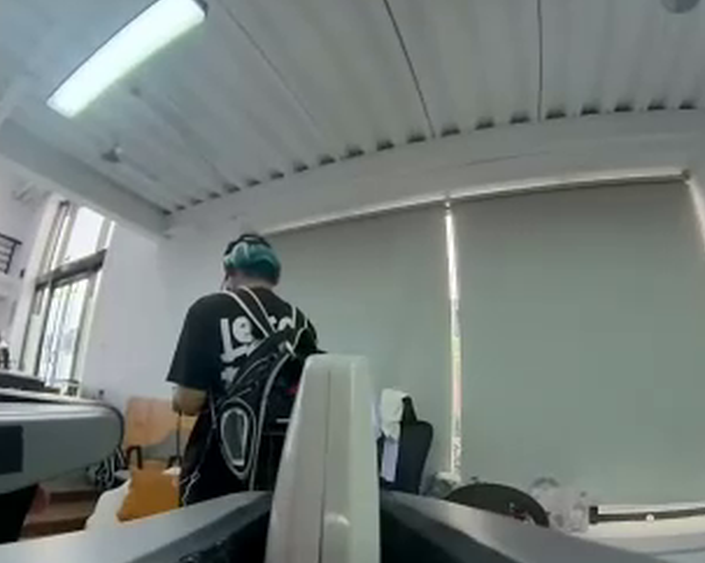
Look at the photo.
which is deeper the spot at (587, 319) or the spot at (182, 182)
the spot at (182, 182)

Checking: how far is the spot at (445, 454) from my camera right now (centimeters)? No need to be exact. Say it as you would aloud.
two hundred twenty-four centimetres

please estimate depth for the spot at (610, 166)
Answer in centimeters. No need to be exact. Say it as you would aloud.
two hundred twenty-six centimetres

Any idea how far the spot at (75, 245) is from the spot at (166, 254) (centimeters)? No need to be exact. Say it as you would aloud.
three hundred sixty-six centimetres

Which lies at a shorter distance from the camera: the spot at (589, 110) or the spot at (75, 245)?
the spot at (589, 110)

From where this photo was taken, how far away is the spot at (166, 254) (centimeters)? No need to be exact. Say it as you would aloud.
three hundred sixty-eight centimetres

